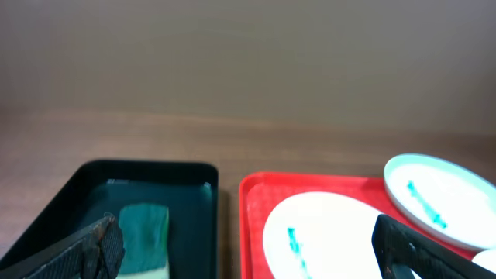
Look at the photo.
Operator: In the left-right direction, how far is the plate at [439, 194] from the fingers? No need to be exact.
Robot: right 313 mm
Operator: In order to align with the green sponge at [143, 217], should the arm translate left or right?
Robot: left
Operator: so is the small black tray at [111, 184] left of the tool tip or what
Robot: yes
Operator: Q: how far are the fingertips from the red tray at [266, 187]? No need to be exact.
Robot: approximately 302 mm
Operator: Along the gripper's pointing direction, how far is the fingertip plane from the green sponge at [143, 217]? No need to be exact.
Robot: approximately 141 mm
Operator: What is the depth gap between the gripper fingertips and the plate at [439, 194], along the approach direction only? No need to be exact.
Robot: approximately 257 mm
